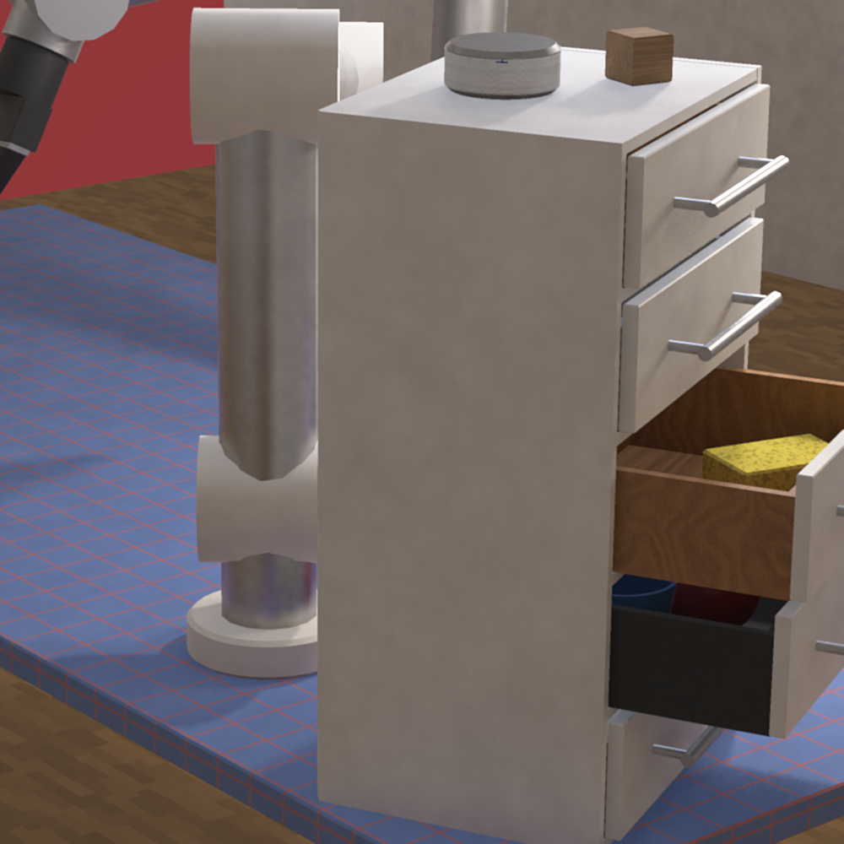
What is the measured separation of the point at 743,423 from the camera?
2.336m

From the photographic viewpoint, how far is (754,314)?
218.9 centimetres

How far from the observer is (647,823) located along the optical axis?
7.311 ft

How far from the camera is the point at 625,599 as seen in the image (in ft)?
7.032

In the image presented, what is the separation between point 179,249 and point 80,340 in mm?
3741

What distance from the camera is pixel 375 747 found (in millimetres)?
2225

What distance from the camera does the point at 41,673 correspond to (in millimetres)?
2522

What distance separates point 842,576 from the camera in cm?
218.2

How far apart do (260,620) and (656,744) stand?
0.422 meters

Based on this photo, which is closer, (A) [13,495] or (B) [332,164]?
(B) [332,164]

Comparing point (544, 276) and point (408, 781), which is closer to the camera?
point (544, 276)

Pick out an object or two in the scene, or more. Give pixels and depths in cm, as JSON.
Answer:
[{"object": "can", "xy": [502, 66], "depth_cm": 213.1}]

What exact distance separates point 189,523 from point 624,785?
31.10 inches

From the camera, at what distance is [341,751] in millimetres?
2238

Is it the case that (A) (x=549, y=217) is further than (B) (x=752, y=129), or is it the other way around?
(B) (x=752, y=129)

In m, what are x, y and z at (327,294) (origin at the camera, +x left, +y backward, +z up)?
(0.068, -2.134, 0.091)

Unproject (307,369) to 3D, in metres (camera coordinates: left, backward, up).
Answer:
(0.094, -2.439, 0.043)

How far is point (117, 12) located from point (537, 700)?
1.012 metres
